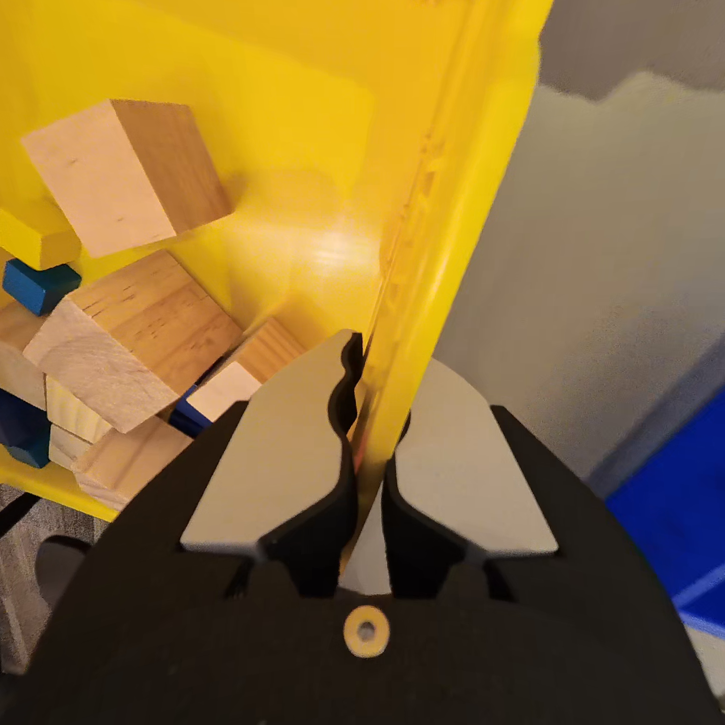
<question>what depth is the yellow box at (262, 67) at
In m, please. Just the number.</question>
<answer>0.133</answer>
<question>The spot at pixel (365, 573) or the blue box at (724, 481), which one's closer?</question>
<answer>blue box at (724, 481)</answer>
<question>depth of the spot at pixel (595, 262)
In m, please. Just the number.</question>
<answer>0.234</answer>
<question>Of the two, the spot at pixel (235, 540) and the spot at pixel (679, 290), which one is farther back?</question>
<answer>spot at pixel (679, 290)</answer>
